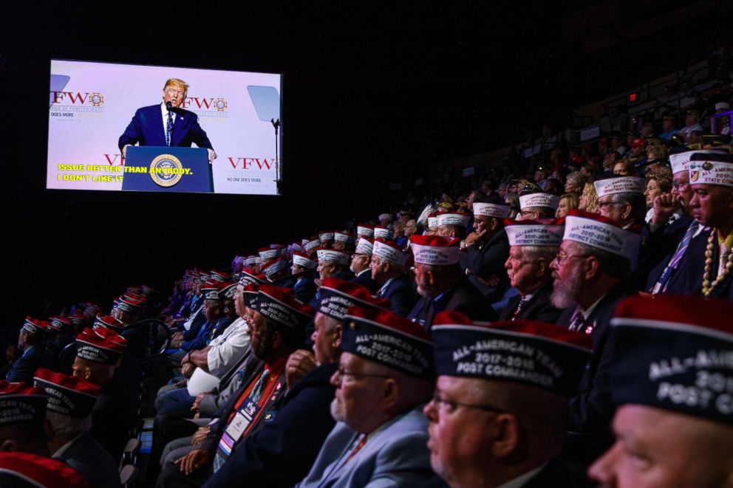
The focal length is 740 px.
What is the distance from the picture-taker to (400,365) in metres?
2.26

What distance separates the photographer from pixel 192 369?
19.7ft

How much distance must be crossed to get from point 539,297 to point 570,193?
1.95 m

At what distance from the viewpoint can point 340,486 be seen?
220 centimetres

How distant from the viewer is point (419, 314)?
4477 mm

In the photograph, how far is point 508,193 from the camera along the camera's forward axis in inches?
323

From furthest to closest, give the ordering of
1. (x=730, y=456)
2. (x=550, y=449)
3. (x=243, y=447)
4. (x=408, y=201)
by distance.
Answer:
(x=408, y=201)
(x=243, y=447)
(x=550, y=449)
(x=730, y=456)

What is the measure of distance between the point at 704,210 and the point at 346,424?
1.72 metres

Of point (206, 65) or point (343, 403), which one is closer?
point (343, 403)

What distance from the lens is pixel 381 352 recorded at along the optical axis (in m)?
2.26

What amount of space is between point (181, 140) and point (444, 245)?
10.4 m

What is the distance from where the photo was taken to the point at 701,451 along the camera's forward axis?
910mm

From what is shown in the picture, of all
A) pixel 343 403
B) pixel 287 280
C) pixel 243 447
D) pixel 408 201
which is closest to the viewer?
pixel 343 403

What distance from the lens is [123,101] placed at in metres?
13.5

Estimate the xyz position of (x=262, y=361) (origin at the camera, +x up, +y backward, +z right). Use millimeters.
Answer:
(-644, -4047, -569)

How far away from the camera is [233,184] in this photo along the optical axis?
13.8 metres

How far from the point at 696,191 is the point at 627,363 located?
2.26 meters

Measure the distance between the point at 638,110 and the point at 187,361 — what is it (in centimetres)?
1019

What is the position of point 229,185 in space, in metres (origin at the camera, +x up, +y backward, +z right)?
(1.09, -13.78, -2.56)

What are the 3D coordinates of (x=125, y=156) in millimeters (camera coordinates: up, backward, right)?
(1599, -13531, -4424)

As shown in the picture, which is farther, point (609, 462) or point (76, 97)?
point (76, 97)

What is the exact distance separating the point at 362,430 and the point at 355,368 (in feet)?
0.62

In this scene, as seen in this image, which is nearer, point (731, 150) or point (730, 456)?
point (730, 456)
